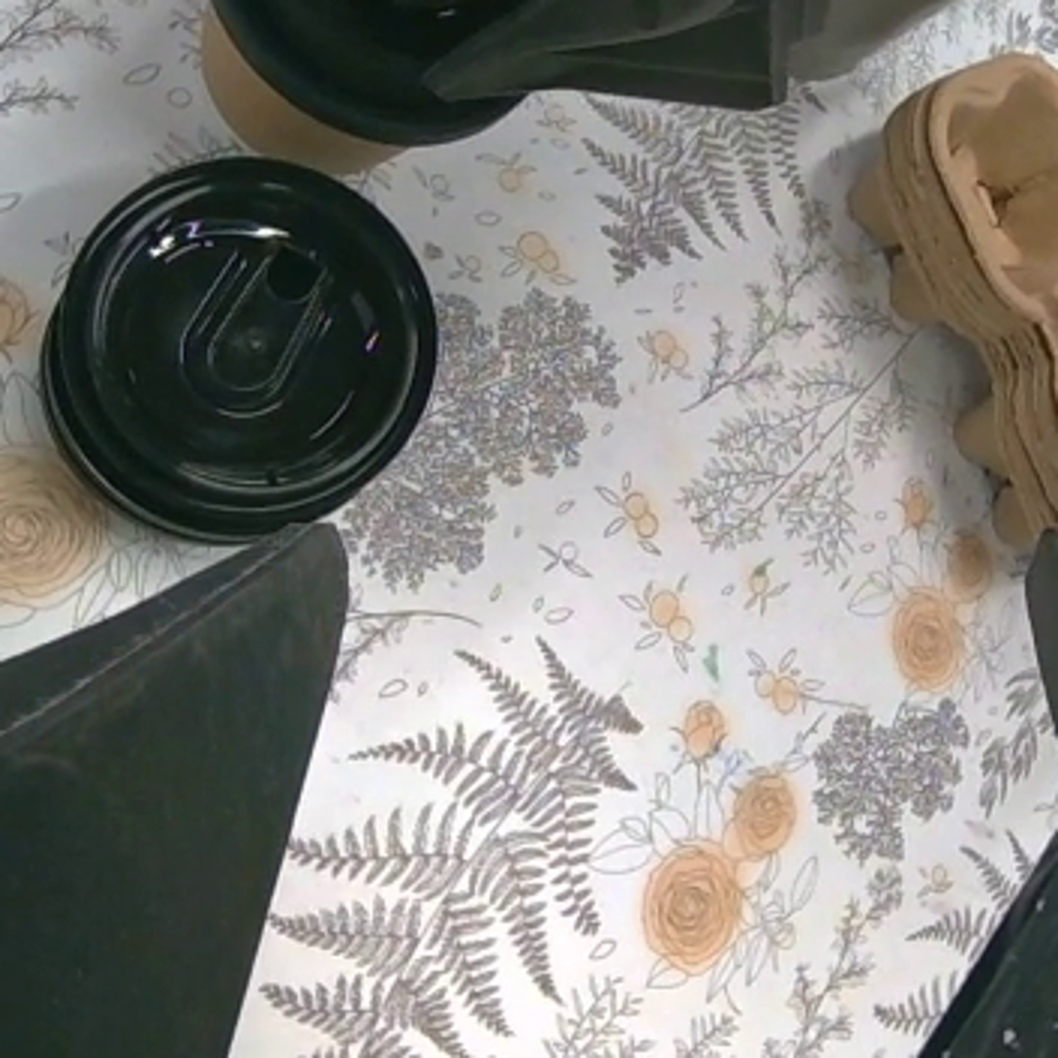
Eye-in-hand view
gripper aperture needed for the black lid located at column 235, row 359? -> Around 8.8 cm across.
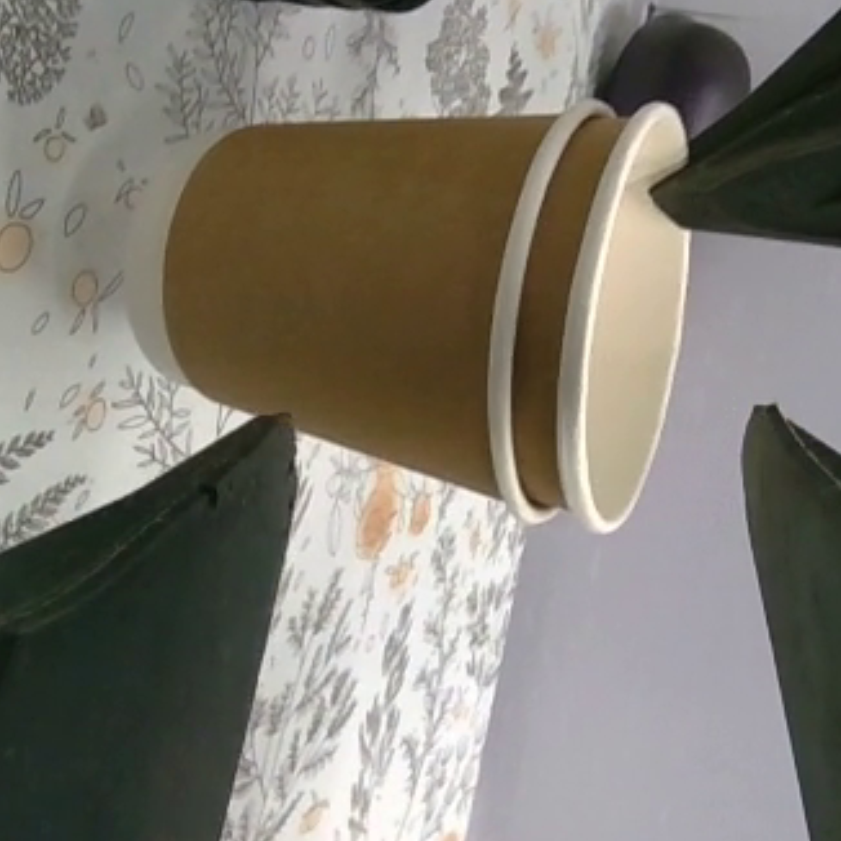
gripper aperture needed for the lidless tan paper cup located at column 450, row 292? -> Around 7.0 cm across.
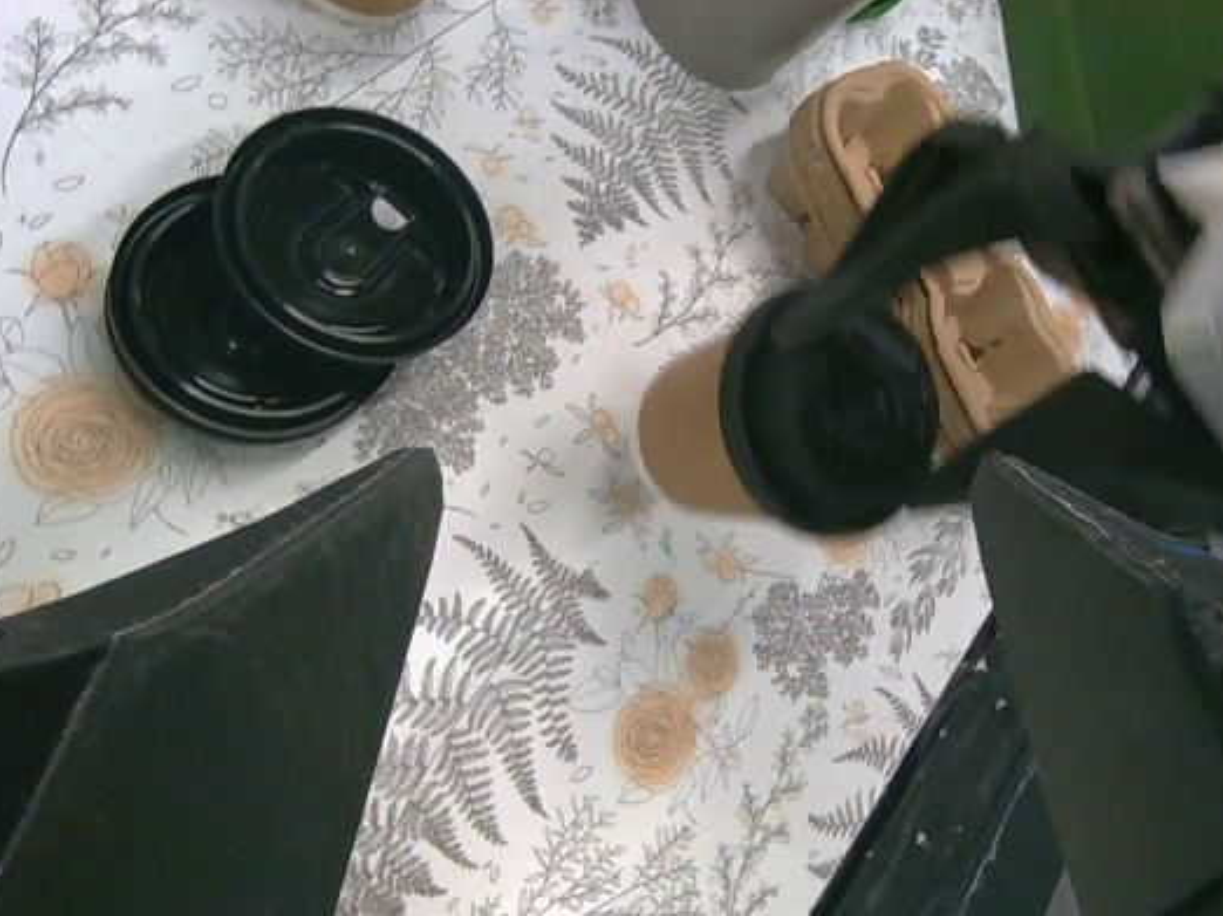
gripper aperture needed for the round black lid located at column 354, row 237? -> Around 8.8 cm across.
